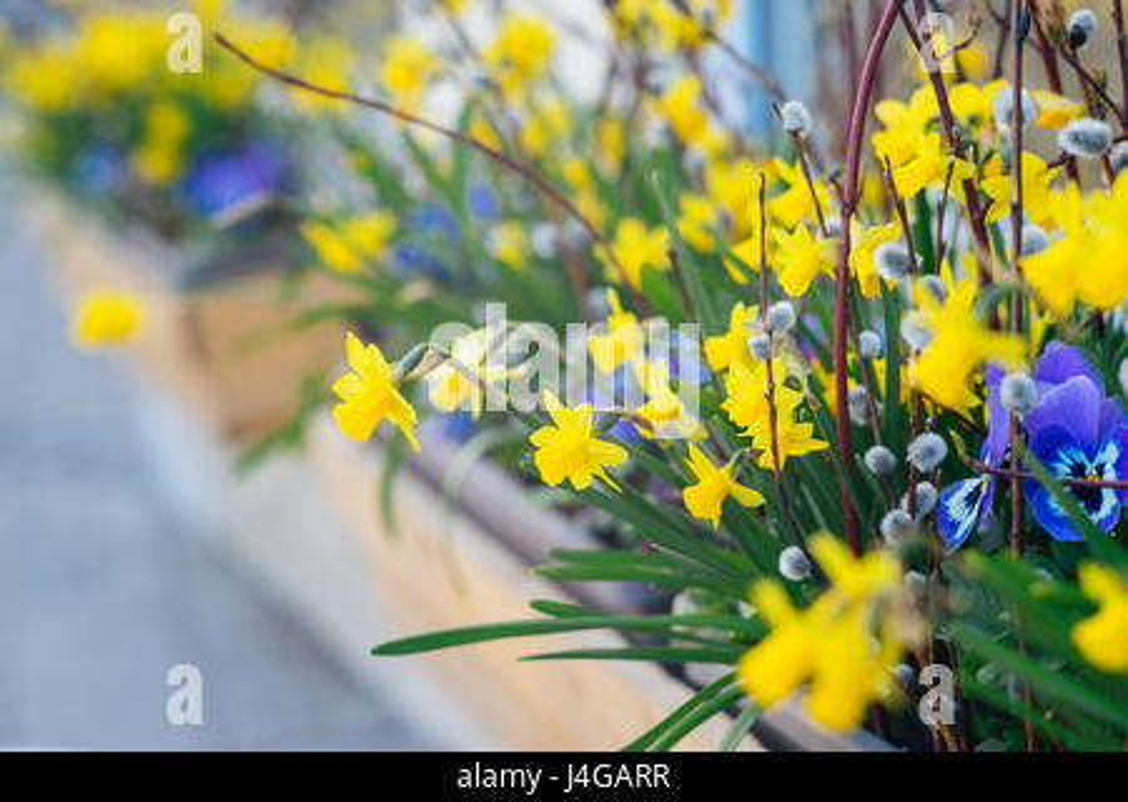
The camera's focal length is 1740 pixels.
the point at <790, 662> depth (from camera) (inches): 21.3
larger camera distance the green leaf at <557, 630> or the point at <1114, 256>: green leaf at <557, 630>
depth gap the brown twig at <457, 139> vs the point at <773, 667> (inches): 11.9
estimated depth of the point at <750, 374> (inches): 29.1
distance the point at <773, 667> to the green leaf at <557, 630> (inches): 9.9
